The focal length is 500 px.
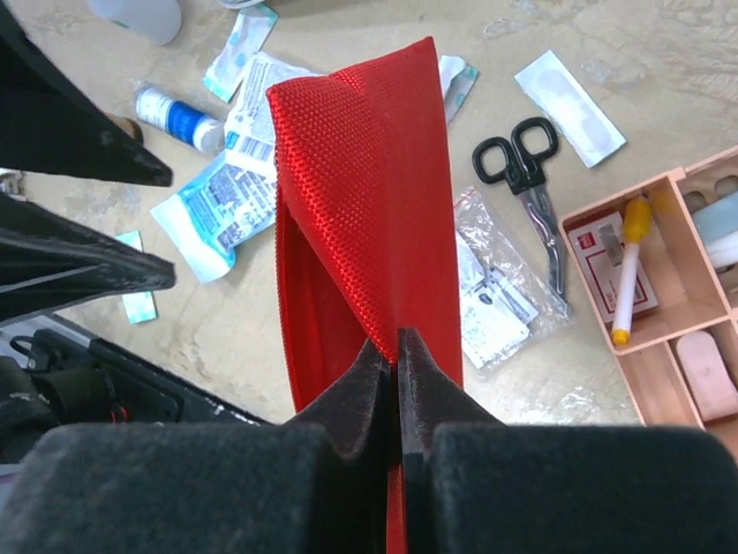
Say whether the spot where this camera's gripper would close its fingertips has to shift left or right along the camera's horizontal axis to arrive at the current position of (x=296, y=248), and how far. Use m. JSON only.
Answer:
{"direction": "left", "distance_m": 0.028}

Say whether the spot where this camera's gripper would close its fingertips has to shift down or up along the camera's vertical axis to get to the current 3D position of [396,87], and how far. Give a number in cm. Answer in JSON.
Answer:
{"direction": "up", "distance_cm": 6.9}

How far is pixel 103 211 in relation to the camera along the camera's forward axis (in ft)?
1.721

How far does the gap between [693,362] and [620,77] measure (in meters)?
0.200

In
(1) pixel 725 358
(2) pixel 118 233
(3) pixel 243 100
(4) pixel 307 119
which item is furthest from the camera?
(2) pixel 118 233

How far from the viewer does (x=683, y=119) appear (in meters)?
0.328

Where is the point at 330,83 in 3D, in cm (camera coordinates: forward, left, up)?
(11.1, 0.8, 4.2)

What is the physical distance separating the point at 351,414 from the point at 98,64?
56.2 cm

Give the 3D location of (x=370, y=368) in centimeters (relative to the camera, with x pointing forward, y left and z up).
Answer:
(10.7, -0.1, -2.0)

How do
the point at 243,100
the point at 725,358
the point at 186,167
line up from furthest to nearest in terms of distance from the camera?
the point at 186,167
the point at 243,100
the point at 725,358

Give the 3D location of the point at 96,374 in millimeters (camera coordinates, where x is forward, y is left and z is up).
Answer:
(507, 268, -97)

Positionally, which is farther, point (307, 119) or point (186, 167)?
point (186, 167)

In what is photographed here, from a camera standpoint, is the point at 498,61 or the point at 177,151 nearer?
the point at 498,61

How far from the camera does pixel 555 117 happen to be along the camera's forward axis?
0.353 m

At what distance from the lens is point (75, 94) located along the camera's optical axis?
8.37 inches

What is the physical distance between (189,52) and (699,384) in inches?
19.45

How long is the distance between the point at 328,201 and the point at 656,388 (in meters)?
0.320

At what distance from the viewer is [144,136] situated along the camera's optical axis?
500mm

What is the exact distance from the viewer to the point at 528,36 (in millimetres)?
364

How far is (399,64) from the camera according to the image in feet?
0.476

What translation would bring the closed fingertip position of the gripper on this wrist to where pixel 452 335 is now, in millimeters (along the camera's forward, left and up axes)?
(32, -23, -4)

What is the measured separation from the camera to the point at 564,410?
1.197 feet

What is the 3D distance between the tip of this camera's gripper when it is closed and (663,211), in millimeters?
235

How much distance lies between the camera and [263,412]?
465 millimetres

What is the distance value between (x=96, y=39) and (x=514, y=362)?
509 mm

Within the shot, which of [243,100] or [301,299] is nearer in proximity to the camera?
[301,299]

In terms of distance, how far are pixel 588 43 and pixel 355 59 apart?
18.0 cm
